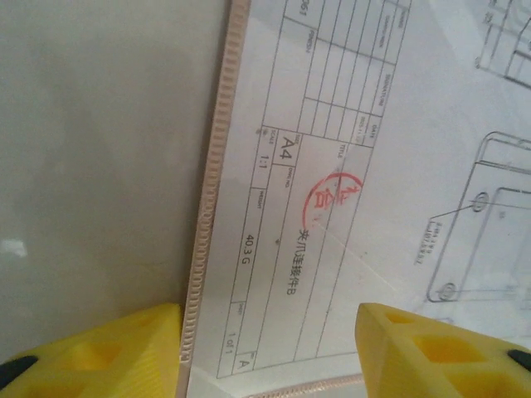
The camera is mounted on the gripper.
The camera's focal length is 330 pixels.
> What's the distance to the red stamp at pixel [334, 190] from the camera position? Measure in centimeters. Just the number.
10.3
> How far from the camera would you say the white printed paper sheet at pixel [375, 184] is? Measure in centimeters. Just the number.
10.8
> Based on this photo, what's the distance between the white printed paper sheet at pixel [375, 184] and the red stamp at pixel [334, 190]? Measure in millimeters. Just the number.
16
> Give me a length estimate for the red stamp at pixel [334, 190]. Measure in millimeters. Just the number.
20
